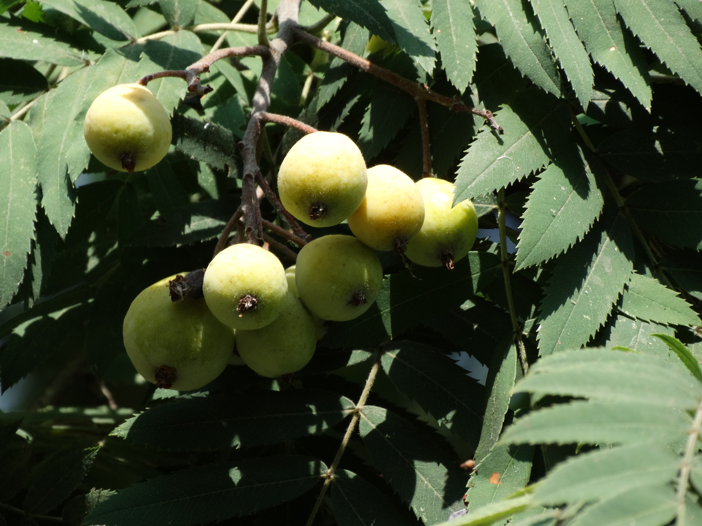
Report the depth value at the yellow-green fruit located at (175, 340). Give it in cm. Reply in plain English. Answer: The yellow-green fruit located at (175, 340) appears at a camera distance of 19.5 centimeters.
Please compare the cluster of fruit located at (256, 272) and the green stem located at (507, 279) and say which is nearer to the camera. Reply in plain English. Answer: Of the cluster of fruit located at (256, 272) and the green stem located at (507, 279), nearest the camera position is the cluster of fruit.
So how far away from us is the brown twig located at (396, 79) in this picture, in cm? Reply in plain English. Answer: From where the picture was taken, the brown twig located at (396, 79) is about 23.2 centimeters away.
